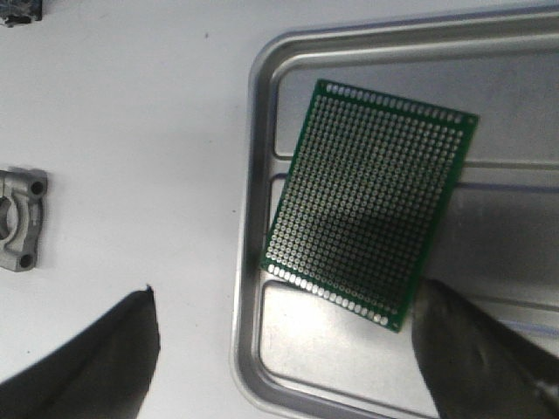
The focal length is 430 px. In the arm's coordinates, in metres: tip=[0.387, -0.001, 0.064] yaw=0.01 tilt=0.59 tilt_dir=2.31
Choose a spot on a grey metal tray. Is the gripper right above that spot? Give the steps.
Grey metal tray: at (253, 263)
Spot straight below the gripper: (344, 291)
Error right in the picture ≈ -0.038 m
Error up in the picture ≈ 0.010 m
Picture right, in the arm's axes = (cos(yaw), sin(yaw)) = (cos(0.01), sin(0.01)) = (1.000, 0.010)
Picture up, in the arm's axes = (-sin(yaw), cos(yaw)) = (-0.010, 1.000)
Move = error right · picture right + error up · picture up = -0.038 · (1.000, 0.010) + 0.010 · (-0.010, 1.000) = (-0.038, 0.010) m
Target = tip + move = (0.387, -0.001) + (-0.038, 0.010) = (0.349, 0.009) m
Distance to move = √((-0.038)² + 0.010²) = 0.039 m
Lined up (within 0.02 m)? 0.039 ≥ 0.02, so no
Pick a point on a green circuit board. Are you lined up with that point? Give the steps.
Green circuit board: at (371, 202)
Spot straight below the gripper: (344, 291)
Error right in the picture ≈ 0.012 m
Error up in the picture ≈ 0.034 m
Picture right, in the arm's axes = (cos(yaw), sin(yaw)) = (cos(0.01), sin(0.01)) = (1.000, 0.010)
Picture up, in the arm's axes = (-sin(yaw), cos(yaw)) = (-0.010, 1.000)
Move = error right · picture right + error up · picture up = 0.012 · (1.000, 0.010) + 0.034 · (-0.010, 1.000) = (0.012, 0.034) m
Target = tip + move = (0.387, -0.001) + (0.012, 0.034) = (0.399, 0.033) m
Distance to move = √(0.012² + 0.034²) = 0.036 m
Lined up (within 0.02 m)? 0.036 ≥ 0.02, so no
